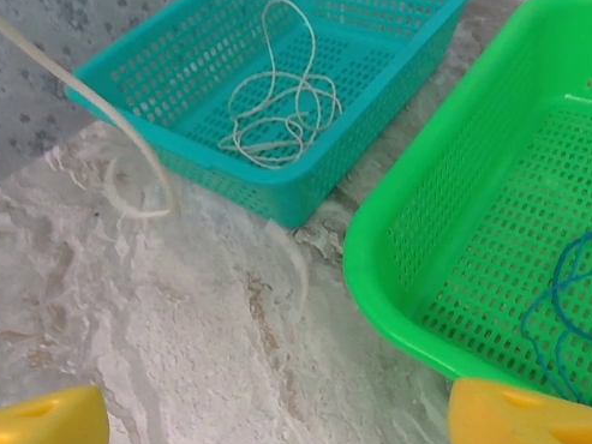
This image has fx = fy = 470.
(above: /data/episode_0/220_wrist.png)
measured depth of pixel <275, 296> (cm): 36.4
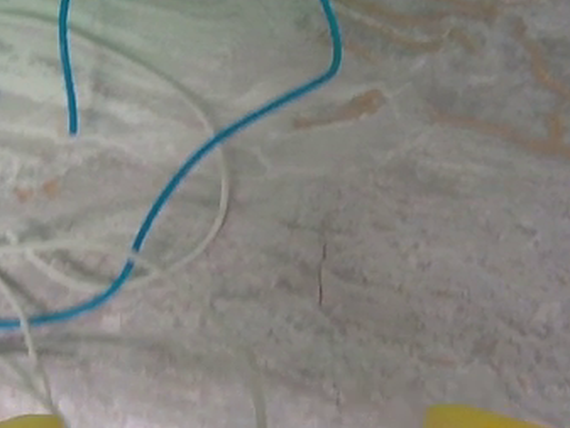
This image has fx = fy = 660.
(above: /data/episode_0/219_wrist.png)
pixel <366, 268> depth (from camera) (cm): 16.5
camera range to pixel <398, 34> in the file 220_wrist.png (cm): 53.8
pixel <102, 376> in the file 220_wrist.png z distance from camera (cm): 33.9
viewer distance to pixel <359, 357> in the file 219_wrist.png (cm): 16.4
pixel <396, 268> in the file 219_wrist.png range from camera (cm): 16.5
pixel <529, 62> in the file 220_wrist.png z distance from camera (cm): 39.7
